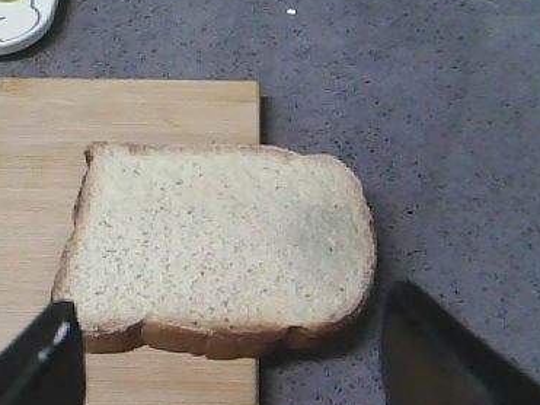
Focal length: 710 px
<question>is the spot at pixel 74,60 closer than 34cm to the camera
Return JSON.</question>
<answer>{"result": false}</answer>
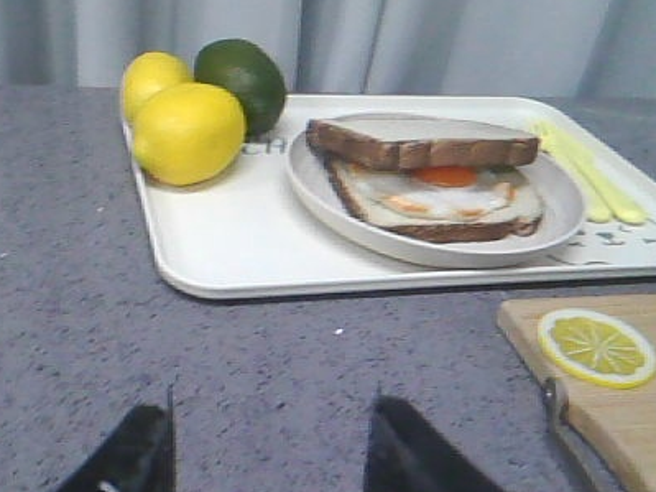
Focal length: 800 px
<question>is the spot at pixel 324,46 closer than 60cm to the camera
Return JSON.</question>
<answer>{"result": false}</answer>
